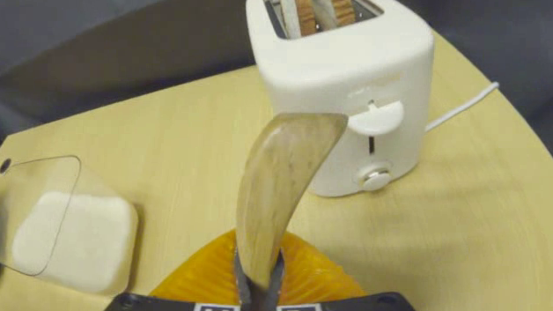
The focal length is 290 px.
Prompt: Compute the depth of the white rice tub at pixel column 76, row 240 in camera coordinates. [mm] Just the number.
Response: 185

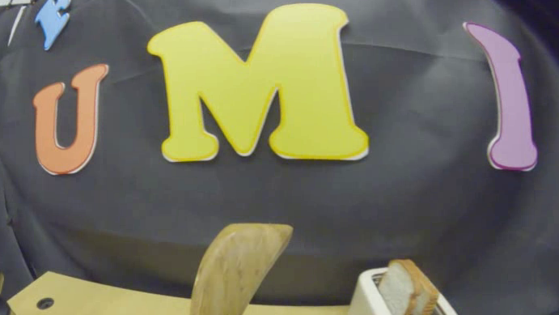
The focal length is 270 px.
Prompt: Compute the depth of the spot at pixel column 421, row 295 in camera coordinates. [mm] Just the number.
Response: 270

